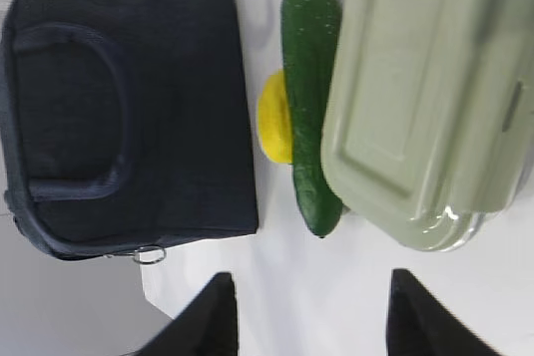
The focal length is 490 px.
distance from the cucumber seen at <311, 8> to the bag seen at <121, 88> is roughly 14.1 cm
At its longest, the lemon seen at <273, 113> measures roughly 6.0 cm.
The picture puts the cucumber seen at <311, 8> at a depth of 31.9 cm.
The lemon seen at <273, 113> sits 34.4 cm from the camera.
